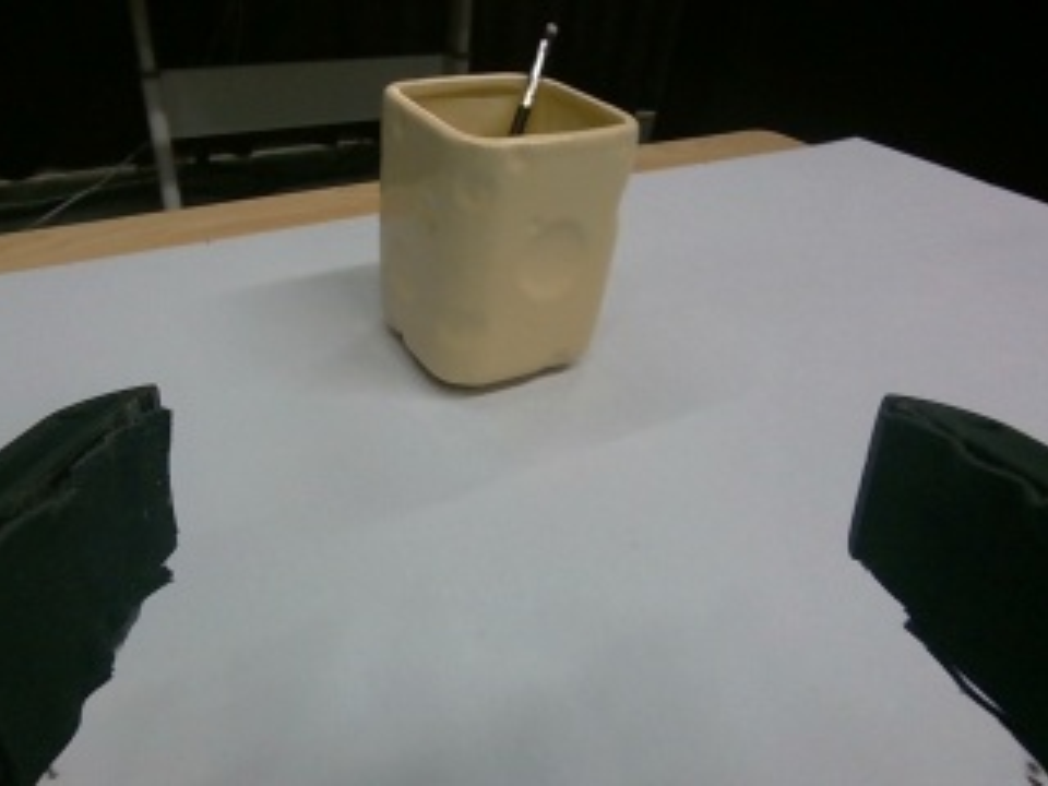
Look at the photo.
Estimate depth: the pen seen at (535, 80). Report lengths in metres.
0.31 m

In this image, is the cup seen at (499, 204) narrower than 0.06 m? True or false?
false

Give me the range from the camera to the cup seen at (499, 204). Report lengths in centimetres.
25 cm

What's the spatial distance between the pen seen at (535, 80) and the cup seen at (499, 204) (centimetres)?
9 cm

